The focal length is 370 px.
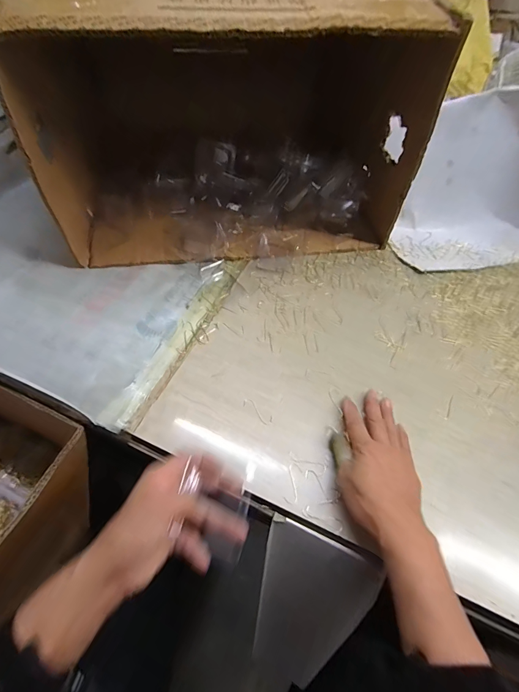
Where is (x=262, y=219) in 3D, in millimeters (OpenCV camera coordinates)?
(4, -238, 675)

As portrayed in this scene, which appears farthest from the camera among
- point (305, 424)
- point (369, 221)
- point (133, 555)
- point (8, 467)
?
point (369, 221)

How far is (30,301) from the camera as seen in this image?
0.51 meters

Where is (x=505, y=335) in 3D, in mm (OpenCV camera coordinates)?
(364, -17, 562)

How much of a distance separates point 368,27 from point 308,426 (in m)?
0.45

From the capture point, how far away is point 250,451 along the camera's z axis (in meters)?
0.43

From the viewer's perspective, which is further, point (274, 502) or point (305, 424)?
point (305, 424)

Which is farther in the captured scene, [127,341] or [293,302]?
[293,302]

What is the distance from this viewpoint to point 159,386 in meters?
0.47

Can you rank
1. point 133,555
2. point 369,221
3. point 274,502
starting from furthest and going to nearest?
1. point 369,221
2. point 274,502
3. point 133,555

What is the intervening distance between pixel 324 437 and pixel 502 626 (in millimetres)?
222

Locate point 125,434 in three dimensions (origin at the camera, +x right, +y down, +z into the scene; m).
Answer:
(-0.159, 0.104, 0.437)

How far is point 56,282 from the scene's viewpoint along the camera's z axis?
53.9 centimetres

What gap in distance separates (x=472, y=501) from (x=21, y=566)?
49.6 centimetres

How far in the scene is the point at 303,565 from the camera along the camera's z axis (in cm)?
40.4

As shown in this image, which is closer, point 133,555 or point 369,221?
point 133,555

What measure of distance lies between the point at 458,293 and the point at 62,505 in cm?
65.0

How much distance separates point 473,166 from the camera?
2.215 feet

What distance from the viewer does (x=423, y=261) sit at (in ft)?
2.15

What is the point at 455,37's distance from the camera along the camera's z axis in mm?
407

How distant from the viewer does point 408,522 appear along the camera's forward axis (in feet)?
1.14

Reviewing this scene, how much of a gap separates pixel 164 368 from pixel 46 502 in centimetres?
19.7

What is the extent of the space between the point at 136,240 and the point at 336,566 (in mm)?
549
